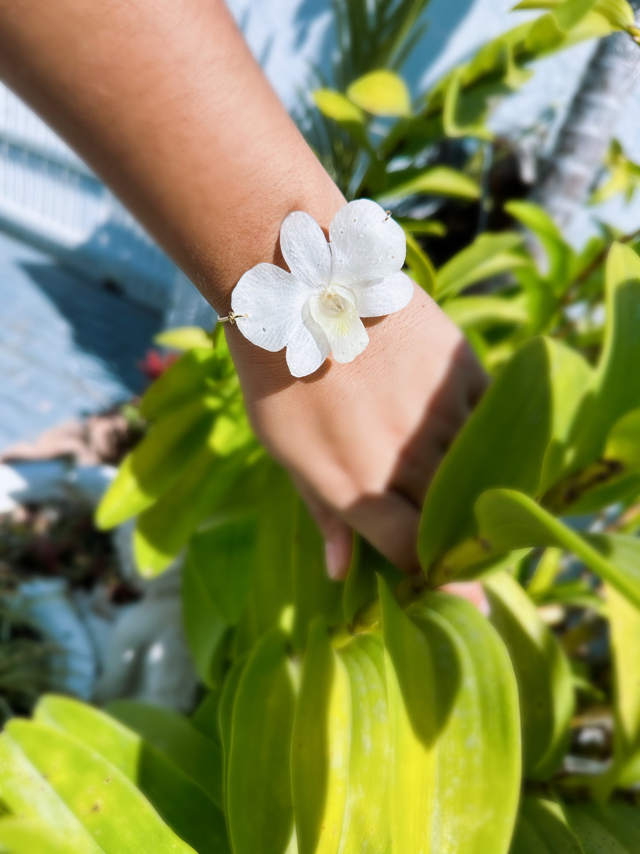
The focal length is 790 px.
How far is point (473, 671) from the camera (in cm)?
25.1
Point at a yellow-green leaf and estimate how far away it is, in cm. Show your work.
Pixel: (533, 675)
Edges: (508, 574), (556, 769)
Span in pixels = √((556 - 508)² + (769 - 574)²) = 201 px
Physical span ≈ 8.3 cm
Distance = focal length · physical span / span in pixels = 790 · 8.3 / 201 = 32.6 cm
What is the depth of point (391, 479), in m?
0.306
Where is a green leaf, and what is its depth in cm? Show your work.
Pixel: (491, 449)
Edges: (421, 563), (555, 349)
Span in pixels = √((555 - 421)² + (563 - 349)²) = 252 px
Physical span ≈ 8.7 cm
Distance = focal length · physical span / span in pixels = 790 · 8.7 / 252 = 27.3 cm
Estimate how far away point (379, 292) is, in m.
0.267
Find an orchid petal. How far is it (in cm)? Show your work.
Pixel: (269, 305)
Edges: (266, 349), (271, 264)
Span in pixels = √((271 - 266)² + (349 - 264)²) = 85 px
Physical span ≈ 2.8 cm
Distance = focal length · physical span / span in pixels = 790 · 2.8 / 85 = 26.0 cm
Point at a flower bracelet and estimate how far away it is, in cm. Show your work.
Pixel: (324, 286)
Edges: (253, 342), (399, 226)
Span in pixels = √((399 - 253)² + (342 - 226)²) = 186 px
Physical span ≈ 6.2 cm
Distance = focal length · physical span / span in pixels = 790 · 6.2 / 186 = 26.3 cm
